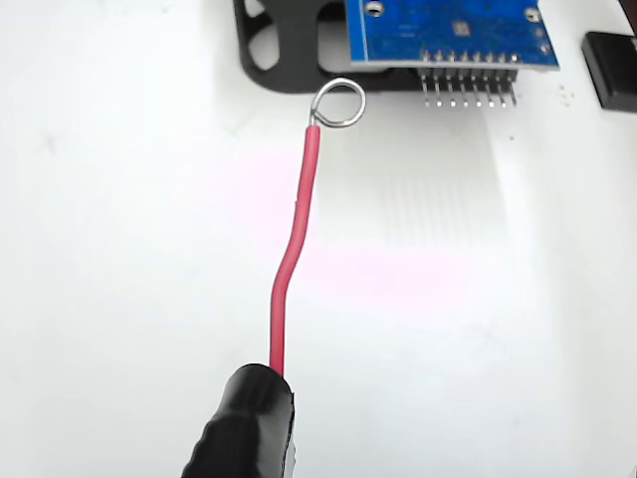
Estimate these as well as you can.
Compare the point at (557, 32) with the point at (340, 224): which one is closer to the camera?
the point at (340, 224)

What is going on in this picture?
A red wire with a bare metal loop at its end sticks out from a black holder over a white surface, near a blue circuit board with metal pins and some black parts.

The small black block seen at (608, 64) — depth? A rough figure will do. Write numbers in words.
three hundred fifty-four millimetres

Depth to the blue circuit board seen at (448, 34), please. A rough figure will do. Write numbers in words.
two hundred sixty-seven millimetres

Now determine: the point at (206, 45) or the point at (570, 386), which is farther from the camera?
the point at (206, 45)

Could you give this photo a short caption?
Looped red wire near a circuit board

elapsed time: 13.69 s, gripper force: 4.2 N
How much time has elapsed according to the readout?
13.69 s

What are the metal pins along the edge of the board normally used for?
Making electrical connections

